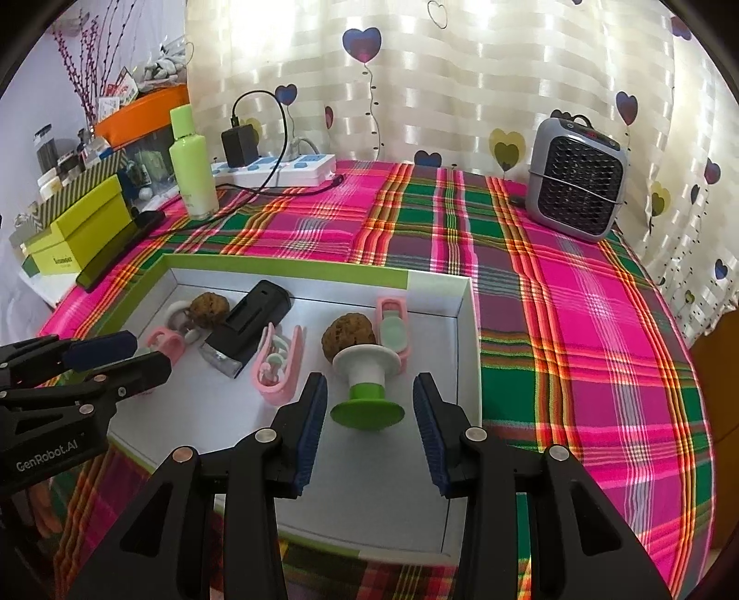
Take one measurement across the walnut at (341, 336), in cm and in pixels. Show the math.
Real size: about 3.0 cm
Edges: (322, 345), (371, 324)
Size in the image = sqrt((371 - 322)^2 + (345 - 324)^2) = 53 px
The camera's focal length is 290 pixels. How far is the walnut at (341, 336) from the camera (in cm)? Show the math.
Distance from the camera = focal length * real size / size in the image = 290 * 3.0 / 53 = 16.4 cm
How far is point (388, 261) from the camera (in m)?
0.227
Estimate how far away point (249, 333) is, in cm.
15.8
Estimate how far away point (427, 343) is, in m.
0.170
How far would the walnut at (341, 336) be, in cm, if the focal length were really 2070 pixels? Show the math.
Distance from the camera = focal length * real size / size in the image = 2070 * 3.0 / 53 = 117.2 cm
